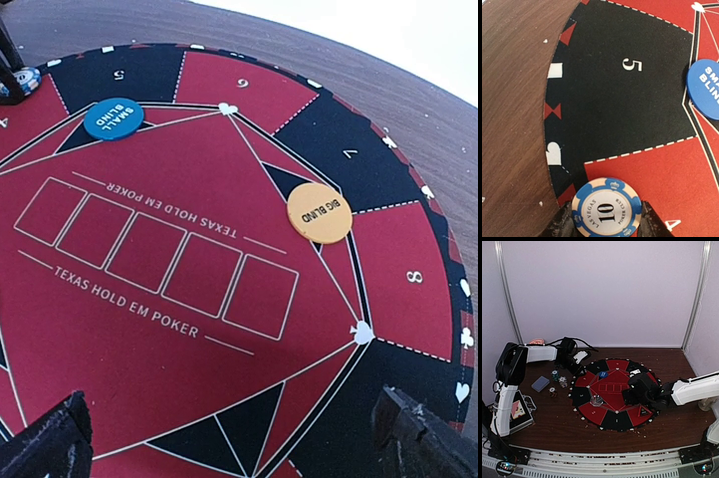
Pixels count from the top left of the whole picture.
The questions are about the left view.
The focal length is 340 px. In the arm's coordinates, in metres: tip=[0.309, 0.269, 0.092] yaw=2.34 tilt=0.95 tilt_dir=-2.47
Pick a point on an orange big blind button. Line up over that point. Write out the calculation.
Orange big blind button: at (319, 212)
Going straight down, the gripper lands at: (216, 416)
Error right in the image ≈ 0.070 m
Error up in the image ≈ 0.128 m
Image right, in the arm's axes = (cos(yaw), sin(yaw)) = (cos(2.34), sin(2.34)) = (-0.696, 0.718)
Image up, in the arm's axes = (-sin(yaw), cos(yaw)) = (-0.718, -0.696)
Move = error right * image right + error up * image up = 0.070 * (-0.696, 0.718) + 0.128 * (-0.718, -0.696) = (-0.141, -0.039) m
Goal = tip + move = (0.309, 0.269) + (-0.141, -0.039) = (0.168, 0.230) m
Distance to move = sqrt((-0.141)^2 + (-0.039)^2) = 0.146 m
Lined up already (within 0.02 m)? 0.146 >= 0.02, so no
